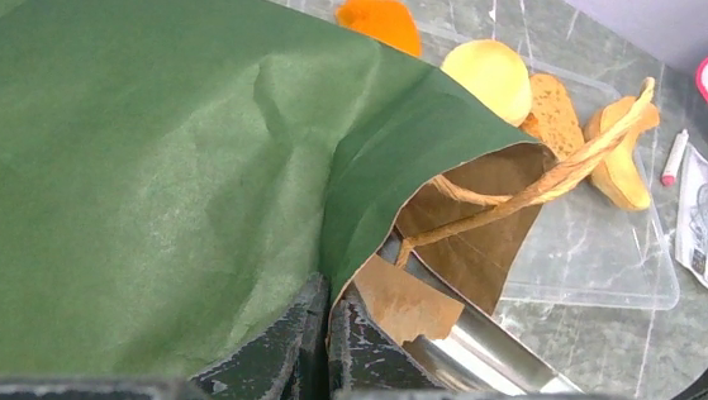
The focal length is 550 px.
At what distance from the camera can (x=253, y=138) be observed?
0.650ft

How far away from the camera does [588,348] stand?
0.448 meters

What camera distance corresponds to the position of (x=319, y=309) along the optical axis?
11.7cm

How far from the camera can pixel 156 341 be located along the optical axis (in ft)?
0.608

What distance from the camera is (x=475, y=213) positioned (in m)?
0.170

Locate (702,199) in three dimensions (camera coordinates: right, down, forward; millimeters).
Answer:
(398, 0, 619)

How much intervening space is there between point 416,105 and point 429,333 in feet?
0.258

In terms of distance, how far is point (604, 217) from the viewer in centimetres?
52.7

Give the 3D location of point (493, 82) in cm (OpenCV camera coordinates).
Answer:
(11.1, -9.3, 43.7)

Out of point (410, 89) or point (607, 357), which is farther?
point (607, 357)

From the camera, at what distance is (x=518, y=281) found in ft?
1.449

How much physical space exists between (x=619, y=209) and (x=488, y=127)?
0.449 m

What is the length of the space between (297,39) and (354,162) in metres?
0.065

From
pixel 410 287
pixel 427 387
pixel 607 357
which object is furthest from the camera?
pixel 607 357

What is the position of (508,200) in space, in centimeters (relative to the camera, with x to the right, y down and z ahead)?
(4.5, 0.0, 16.0)

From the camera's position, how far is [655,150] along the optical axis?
2.027ft

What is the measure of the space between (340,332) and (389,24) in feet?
1.190

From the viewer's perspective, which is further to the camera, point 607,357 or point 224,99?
point 607,357

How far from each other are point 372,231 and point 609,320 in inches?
16.37

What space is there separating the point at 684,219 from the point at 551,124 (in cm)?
21.8

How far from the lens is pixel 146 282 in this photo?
190 mm

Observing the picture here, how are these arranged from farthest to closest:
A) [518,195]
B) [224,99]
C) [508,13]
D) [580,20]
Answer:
[580,20] > [508,13] > [224,99] > [518,195]
